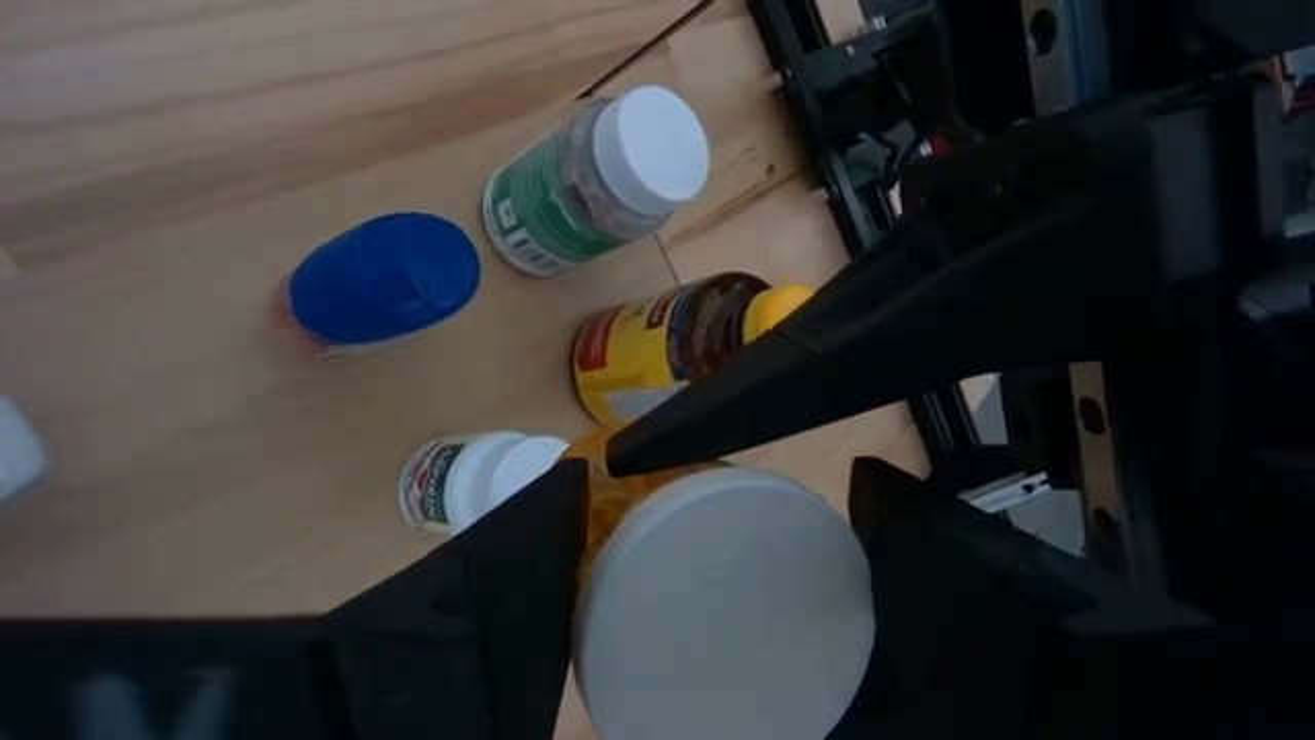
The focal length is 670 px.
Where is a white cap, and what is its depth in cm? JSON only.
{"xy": [650, 140], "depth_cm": 26.8}
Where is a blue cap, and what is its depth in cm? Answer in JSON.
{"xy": [385, 278], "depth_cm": 21.6}
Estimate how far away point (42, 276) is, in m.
0.232
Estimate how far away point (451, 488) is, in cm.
25.8
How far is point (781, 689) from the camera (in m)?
0.096
